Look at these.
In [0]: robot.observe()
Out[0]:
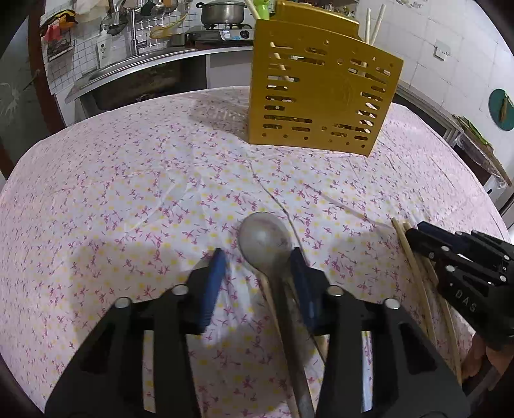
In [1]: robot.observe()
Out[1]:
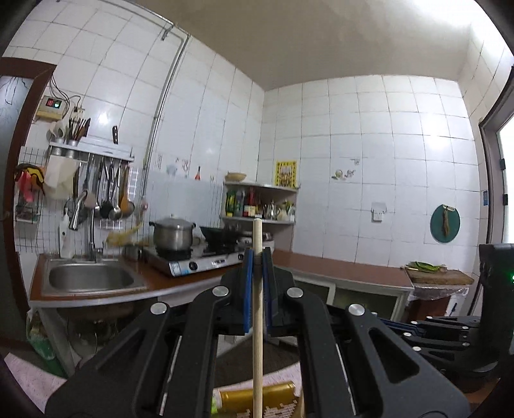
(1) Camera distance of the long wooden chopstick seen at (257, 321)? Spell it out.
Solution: Four inches
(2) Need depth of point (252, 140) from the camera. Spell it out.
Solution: Eighty-eight inches
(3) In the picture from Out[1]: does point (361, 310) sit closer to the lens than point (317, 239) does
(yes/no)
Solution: Yes
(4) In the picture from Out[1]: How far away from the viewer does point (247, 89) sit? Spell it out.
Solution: Eighty-one inches
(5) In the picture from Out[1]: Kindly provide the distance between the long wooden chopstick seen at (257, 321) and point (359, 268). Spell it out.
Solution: Sixty-four inches
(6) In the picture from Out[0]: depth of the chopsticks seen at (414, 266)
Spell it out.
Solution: Five inches
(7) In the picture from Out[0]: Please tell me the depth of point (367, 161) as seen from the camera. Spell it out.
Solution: Eight inches
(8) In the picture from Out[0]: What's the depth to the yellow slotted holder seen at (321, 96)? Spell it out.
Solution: Six inches
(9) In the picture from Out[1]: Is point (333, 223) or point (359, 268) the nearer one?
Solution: Point (359, 268)
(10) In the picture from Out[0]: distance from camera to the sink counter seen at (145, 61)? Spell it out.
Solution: Twenty inches
